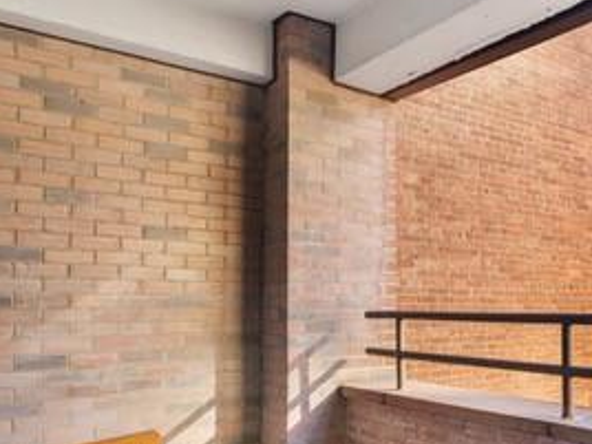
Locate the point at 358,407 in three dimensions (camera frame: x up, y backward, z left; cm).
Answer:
(-116, -366, -40)

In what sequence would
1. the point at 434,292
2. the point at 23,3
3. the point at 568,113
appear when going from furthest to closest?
the point at 568,113 > the point at 434,292 > the point at 23,3

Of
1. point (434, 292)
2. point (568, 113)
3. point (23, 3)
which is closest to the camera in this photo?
point (23, 3)

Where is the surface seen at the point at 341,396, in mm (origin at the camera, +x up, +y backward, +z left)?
(-1125, -3800, -302)

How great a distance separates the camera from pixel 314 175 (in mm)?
3920

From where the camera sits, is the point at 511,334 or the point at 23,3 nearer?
the point at 23,3

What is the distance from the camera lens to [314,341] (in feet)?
12.4

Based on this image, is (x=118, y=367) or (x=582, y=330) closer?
(x=118, y=367)

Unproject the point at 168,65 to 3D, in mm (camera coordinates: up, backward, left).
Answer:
(907, -4021, 682)

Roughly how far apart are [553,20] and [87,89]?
8.38 feet

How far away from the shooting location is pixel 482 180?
4.88 metres

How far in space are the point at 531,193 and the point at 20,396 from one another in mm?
4019

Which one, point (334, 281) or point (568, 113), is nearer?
point (334, 281)

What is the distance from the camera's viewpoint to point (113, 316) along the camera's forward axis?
12.2ft

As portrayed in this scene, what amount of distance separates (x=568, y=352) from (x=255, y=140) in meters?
2.52

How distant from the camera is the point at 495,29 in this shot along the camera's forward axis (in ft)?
10.3

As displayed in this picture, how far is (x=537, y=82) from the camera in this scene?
5.26 meters

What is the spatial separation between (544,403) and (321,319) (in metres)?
1.53

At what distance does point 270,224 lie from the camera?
4014 millimetres

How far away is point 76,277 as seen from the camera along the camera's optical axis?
12.0 feet

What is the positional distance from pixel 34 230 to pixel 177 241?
707mm

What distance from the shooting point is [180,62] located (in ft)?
13.1

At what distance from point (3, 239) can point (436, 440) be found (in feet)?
8.03
